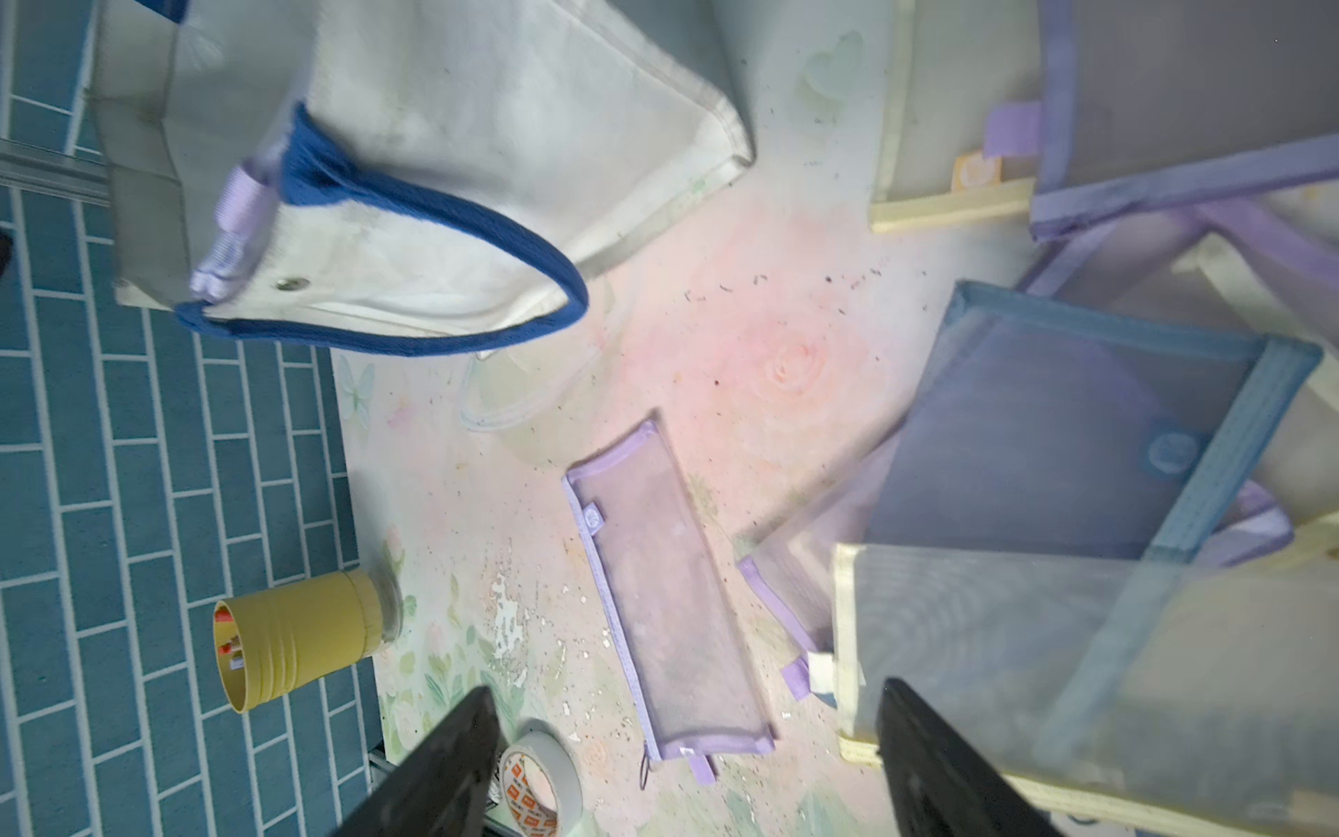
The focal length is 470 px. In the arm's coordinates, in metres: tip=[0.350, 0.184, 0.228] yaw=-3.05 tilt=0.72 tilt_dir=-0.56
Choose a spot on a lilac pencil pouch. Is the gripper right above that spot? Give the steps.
Lilac pencil pouch: at (667, 608)
Going straight down, the gripper lands at: (881, 521)
Gap right in the image ≈ -0.160 m
Gap up in the image ≈ -0.091 m
Image right, in the arm's axes = (cos(yaw), sin(yaw)) = (cos(-3.05), sin(-3.05)) = (-0.996, -0.091)
Image up, in the arm's axes = (-sin(yaw), cos(yaw)) = (0.091, -0.996)
Move = gap right × image right + gap up × image up = -0.160 × (-0.996, -0.091) + (-0.091) × (0.091, -0.996) = (0.151, 0.105) m
Goal = tip + move = (0.350, 0.184) + (0.151, 0.105) = (0.501, 0.289) m
Distance to move = √(0.151² + 0.105²) = 0.184 m
Lined up (within 0.02 m)? 0.184 ≥ 0.02, so no
